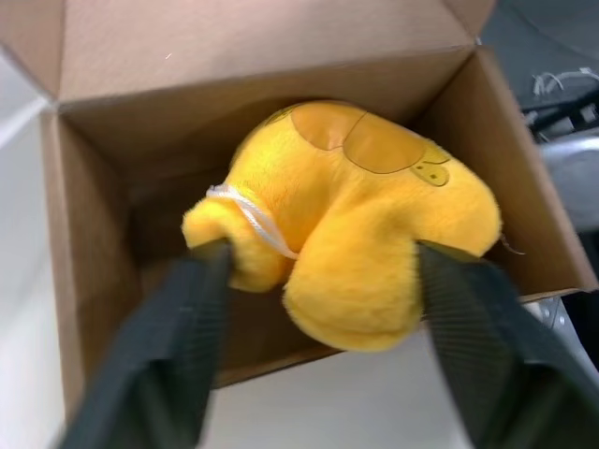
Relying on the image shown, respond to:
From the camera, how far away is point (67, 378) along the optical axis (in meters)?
0.09

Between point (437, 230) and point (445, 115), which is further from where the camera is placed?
point (445, 115)

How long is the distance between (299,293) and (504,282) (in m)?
0.05

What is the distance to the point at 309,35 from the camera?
0.12m

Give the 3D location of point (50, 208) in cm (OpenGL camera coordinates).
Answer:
(-6.6, 0.5, -9.7)

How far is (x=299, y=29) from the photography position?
125 millimetres

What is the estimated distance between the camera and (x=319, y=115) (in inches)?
4.62

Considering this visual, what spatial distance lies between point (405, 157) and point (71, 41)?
0.376 feet

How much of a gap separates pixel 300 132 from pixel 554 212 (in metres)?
0.08

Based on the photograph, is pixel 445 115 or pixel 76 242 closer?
pixel 76 242

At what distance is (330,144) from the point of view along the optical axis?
11.2 centimetres

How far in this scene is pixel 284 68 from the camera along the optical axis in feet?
0.39

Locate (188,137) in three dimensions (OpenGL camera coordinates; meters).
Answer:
(-0.041, 0.033, -0.136)

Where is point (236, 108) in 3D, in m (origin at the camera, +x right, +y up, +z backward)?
(-0.022, 0.041, -0.129)

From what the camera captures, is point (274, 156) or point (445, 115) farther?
point (445, 115)

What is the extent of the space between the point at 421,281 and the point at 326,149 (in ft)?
0.15

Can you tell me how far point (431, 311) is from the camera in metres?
0.10

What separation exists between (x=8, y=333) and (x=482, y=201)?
0.592 ft

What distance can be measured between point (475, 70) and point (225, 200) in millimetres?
103

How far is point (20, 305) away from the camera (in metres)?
0.14

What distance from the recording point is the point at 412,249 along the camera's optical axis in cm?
10.1
